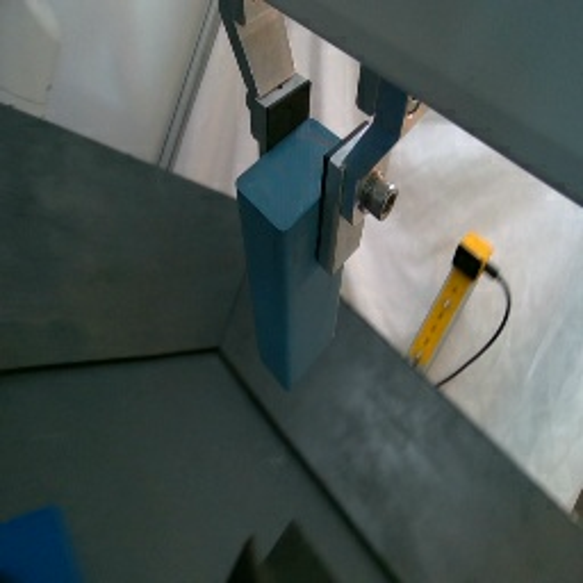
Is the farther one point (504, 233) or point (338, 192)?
point (504, 233)

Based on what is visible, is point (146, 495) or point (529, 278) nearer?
point (146, 495)

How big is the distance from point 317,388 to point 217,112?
64.1 centimetres

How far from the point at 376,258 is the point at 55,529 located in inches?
23.91

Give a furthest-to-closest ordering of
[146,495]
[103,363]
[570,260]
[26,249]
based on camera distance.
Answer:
[570,260]
[103,363]
[26,249]
[146,495]

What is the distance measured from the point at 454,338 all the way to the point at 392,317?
0.110m

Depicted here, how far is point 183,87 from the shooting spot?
950 millimetres

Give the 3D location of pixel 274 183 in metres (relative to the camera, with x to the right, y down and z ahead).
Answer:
(-0.004, -0.029, 0.127)

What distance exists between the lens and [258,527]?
382 mm

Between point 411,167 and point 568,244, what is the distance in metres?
0.273

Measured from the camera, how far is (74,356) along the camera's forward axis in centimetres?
39.7

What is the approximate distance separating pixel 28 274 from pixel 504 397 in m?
0.642

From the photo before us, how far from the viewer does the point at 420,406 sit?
0.521 metres

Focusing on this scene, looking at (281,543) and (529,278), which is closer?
(281,543)

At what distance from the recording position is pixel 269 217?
12.0 centimetres

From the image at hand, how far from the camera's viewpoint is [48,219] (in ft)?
1.267

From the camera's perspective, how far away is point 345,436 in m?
0.506

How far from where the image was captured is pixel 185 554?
0.316 metres

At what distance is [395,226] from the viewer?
699 mm

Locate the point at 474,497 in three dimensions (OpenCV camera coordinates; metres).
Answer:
(0.248, 0.199, 0.460)

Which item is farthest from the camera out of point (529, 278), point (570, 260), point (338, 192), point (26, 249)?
point (529, 278)

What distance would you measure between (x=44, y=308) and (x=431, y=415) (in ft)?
1.651

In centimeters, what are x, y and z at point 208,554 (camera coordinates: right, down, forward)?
(-7.1, 18.1, 32.8)
